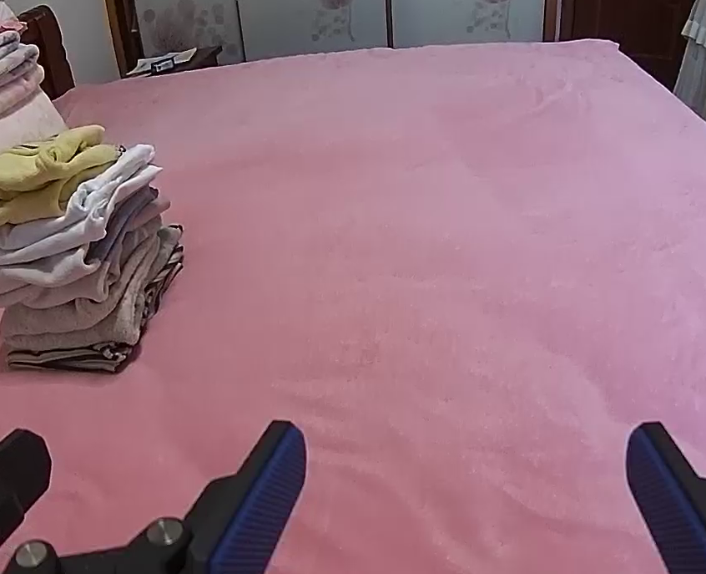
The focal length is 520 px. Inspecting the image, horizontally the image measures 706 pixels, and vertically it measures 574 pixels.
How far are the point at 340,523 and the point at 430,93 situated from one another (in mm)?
1018

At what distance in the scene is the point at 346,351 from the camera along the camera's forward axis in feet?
1.80

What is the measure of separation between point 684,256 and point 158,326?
0.70 metres

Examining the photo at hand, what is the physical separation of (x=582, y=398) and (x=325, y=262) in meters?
0.37

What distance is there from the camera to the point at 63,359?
593 mm

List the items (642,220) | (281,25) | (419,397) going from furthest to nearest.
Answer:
1. (281,25)
2. (642,220)
3. (419,397)

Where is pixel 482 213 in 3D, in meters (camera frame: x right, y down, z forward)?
(0.183, -0.105, 0.710)

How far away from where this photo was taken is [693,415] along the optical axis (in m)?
0.40

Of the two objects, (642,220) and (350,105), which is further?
(350,105)

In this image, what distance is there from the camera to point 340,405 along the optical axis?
1.618ft

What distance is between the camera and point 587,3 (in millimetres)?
2355

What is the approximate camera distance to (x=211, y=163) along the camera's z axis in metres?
1.00

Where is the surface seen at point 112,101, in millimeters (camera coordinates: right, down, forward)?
(-860, -618, 1551)

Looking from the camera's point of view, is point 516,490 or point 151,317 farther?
point 151,317

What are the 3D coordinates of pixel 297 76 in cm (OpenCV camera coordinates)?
(-18.4, -60.9, 141.6)

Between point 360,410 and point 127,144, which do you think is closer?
point 360,410

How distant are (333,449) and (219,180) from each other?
636 millimetres

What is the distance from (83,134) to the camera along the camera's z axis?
605 mm

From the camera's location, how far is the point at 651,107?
3.177 ft

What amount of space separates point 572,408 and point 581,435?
0.03 meters

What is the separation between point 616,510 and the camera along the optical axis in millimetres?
352

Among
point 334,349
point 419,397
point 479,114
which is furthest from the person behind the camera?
point 479,114

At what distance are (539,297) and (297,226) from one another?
0.37m
